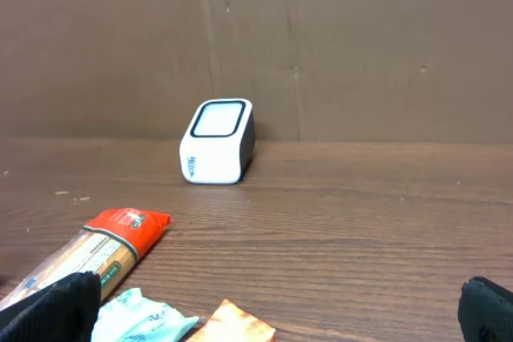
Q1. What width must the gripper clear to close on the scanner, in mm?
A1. Roughly 111mm

